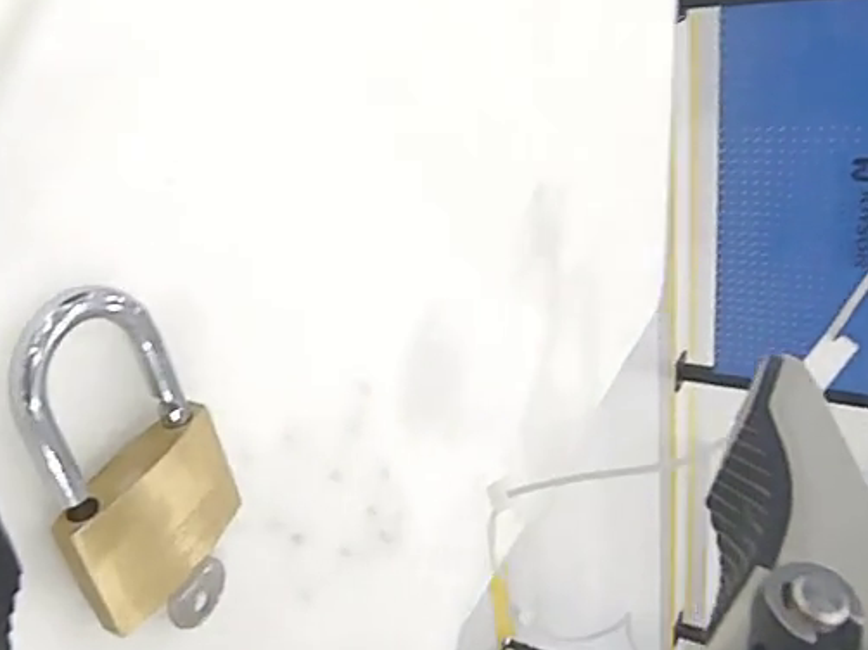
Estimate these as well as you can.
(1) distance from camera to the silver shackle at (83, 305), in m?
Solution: Estimated at 0.174 m.
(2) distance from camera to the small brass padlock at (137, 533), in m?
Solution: Estimated at 0.188 m.
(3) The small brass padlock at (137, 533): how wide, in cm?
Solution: The small brass padlock at (137, 533): about 4.0 cm.
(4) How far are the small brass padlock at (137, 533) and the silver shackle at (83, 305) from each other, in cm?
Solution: About 5.4 cm apart.
